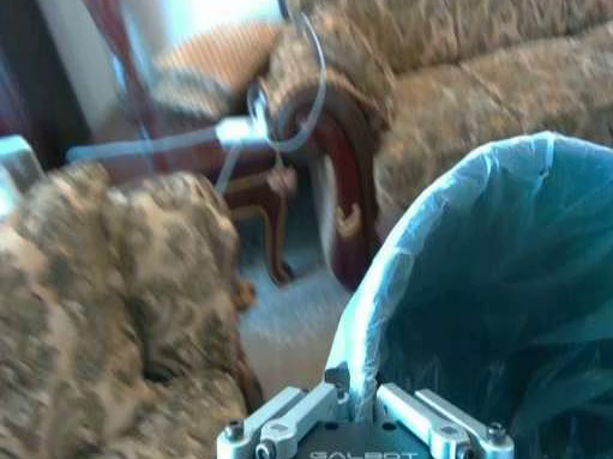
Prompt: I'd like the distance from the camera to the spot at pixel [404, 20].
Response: ~1.712 m

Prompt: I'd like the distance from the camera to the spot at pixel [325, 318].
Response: ~1.495 m

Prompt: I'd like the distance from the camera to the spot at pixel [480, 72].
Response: ~1.647 m

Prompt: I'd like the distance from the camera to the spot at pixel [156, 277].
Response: ~0.833 m

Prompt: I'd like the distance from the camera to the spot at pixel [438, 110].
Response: ~1.424 m

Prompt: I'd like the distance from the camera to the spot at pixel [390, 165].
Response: ~1.334 m

